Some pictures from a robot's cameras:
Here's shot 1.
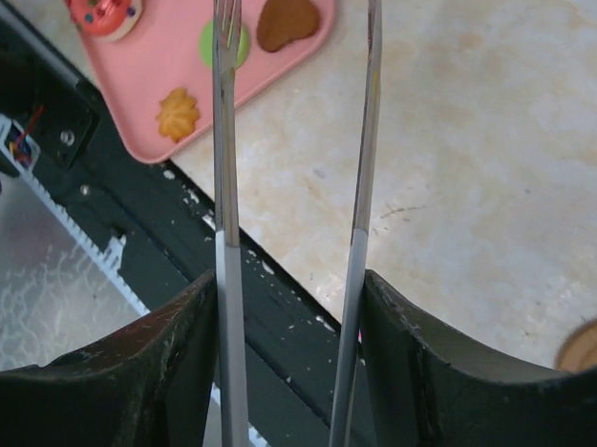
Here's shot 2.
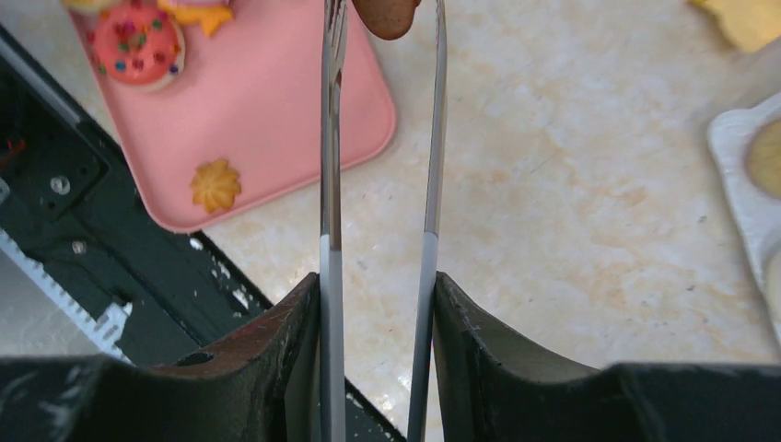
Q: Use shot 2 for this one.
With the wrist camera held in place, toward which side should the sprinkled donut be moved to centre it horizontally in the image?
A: Right.
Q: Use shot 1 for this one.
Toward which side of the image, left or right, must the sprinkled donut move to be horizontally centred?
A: Right.
